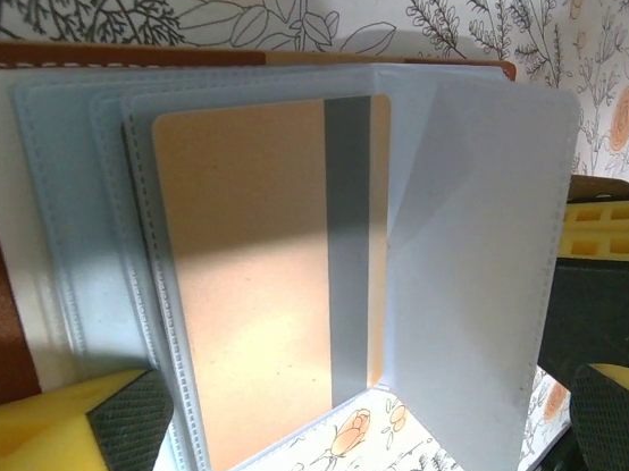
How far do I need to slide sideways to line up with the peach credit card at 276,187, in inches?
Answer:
Left 0.8 in.
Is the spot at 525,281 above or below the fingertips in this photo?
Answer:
Above.
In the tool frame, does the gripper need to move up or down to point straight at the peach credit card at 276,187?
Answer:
Up.
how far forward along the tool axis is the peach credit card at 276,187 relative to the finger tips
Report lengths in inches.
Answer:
0.7 in.
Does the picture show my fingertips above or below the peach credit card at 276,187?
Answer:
Below.
